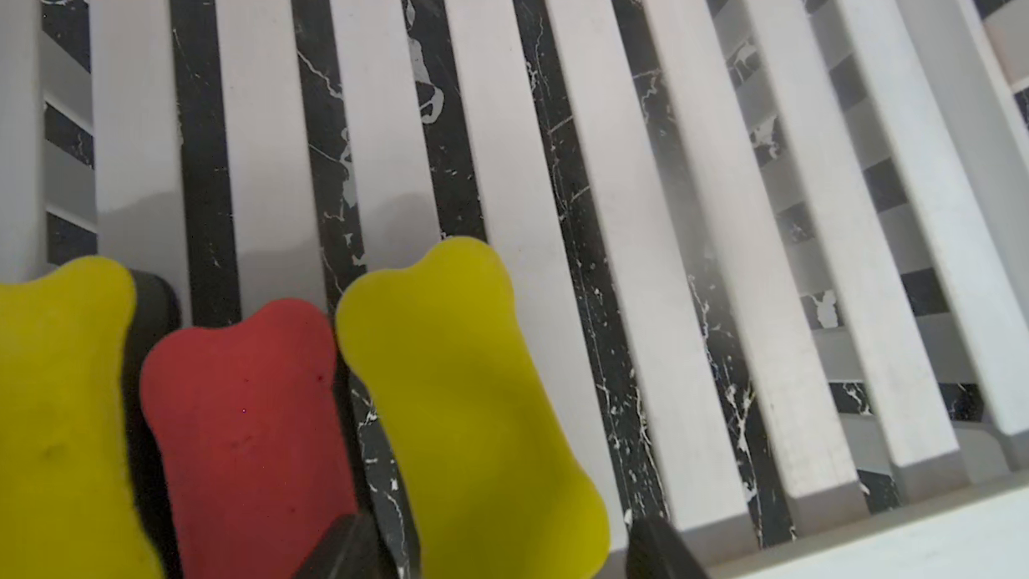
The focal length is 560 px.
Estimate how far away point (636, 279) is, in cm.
14.5
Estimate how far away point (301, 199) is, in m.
0.14
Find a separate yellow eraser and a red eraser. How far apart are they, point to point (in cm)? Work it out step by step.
Separate yellow eraser: pixel (509, 513), depth ≈ 11.0 cm
Red eraser: pixel (236, 388), depth ≈ 11.1 cm
Offset in the image plane ≈ 5.9 cm
Depth offset = 11.1 − 11.0 = 0.1 cm
Straight-line distance = √(offset in the image plane² + depth offset²) = √(5.9² + 0.1²) = 5.9 cm
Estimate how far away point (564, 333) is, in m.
0.14
